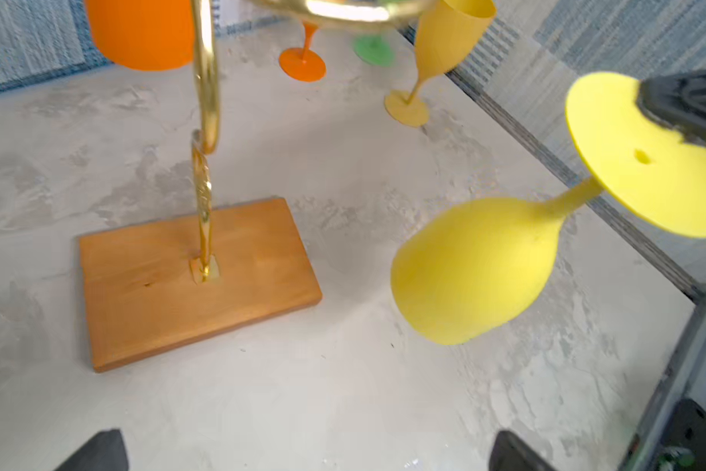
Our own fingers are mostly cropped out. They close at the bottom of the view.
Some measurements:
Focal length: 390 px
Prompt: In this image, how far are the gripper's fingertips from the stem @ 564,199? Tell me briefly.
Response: My estimate: 0.181 m.

